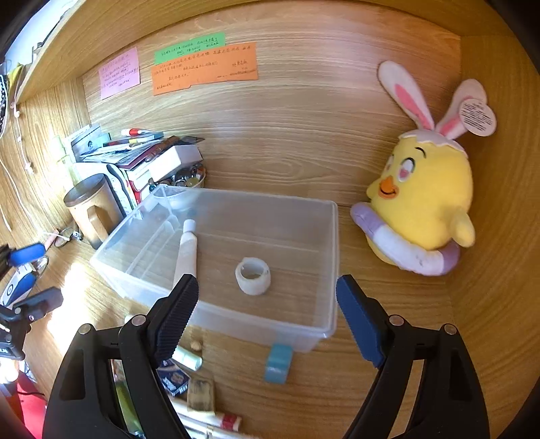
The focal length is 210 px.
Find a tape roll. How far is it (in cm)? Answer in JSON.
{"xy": [253, 275], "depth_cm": 23.3}
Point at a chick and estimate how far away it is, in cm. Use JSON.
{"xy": [421, 196], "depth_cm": 16.6}
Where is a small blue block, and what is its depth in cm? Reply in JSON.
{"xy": [277, 363], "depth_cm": 14.1}
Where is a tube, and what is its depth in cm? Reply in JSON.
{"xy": [187, 250], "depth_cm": 26.4}
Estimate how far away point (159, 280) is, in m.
0.25
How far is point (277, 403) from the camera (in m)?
0.14
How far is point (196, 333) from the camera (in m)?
0.19
